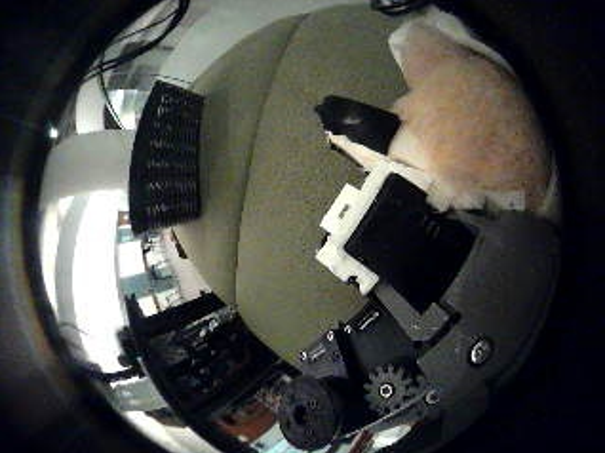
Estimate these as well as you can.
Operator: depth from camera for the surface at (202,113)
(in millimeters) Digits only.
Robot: 239
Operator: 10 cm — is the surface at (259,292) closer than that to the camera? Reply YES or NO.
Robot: NO
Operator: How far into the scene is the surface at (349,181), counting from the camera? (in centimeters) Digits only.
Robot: 12.1
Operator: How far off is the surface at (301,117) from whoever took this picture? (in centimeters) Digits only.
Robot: 13.3
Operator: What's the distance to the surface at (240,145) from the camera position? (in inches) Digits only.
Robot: 7.3
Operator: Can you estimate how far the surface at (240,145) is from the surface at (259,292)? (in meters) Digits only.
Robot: 0.229
